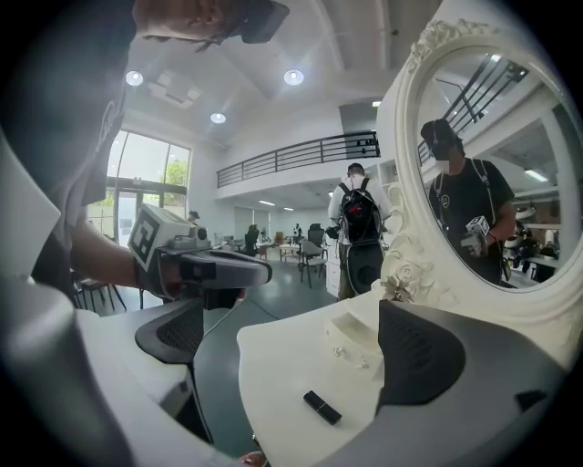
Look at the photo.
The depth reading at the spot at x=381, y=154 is 2.86 metres.
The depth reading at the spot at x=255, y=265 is 0.15 metres.
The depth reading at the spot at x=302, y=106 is 3.36 metres.
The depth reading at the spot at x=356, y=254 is 1.07 metres.
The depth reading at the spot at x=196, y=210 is 4.24 metres.
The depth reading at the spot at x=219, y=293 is 0.17 metres.
